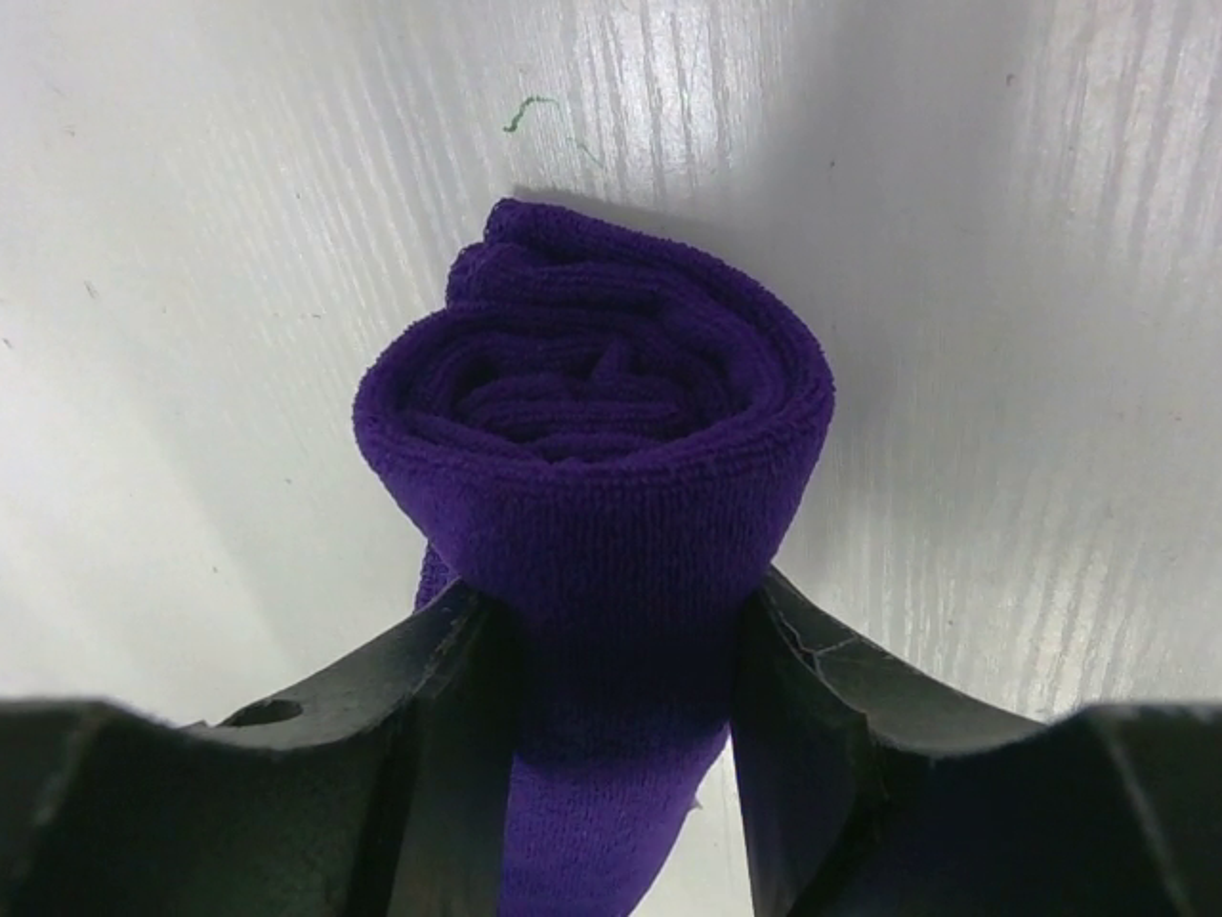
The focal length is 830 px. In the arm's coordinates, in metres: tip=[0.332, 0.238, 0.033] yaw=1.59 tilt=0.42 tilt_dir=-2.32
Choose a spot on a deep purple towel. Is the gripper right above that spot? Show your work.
Deep purple towel: pixel (590, 411)
Spot straight below the gripper: (620, 554)
Gap right in the picture ≈ -0.004 m
Gap up in the picture ≈ 0.029 m
Picture right, in the arm's axes = (cos(yaw), sin(yaw)) = (cos(1.59), sin(1.59)) = (-0.019, 1.000)
Picture up, in the arm's axes = (-sin(yaw), cos(yaw)) = (-1.000, -0.019)
Move = gap right * picture right + gap up * picture up = -0.004 * (-0.019, 1.000) + 0.029 * (-1.000, -0.019) = (-0.029, -0.005) m
New position = tip + move = (0.332, 0.238) + (-0.029, -0.005) = (0.303, 0.233) m
Length of the move = sqrt((-0.029)^2 + (-0.005)^2) = 0.029 m
Lined up (within 0.02 m)? 0.029 >= 0.02, so no
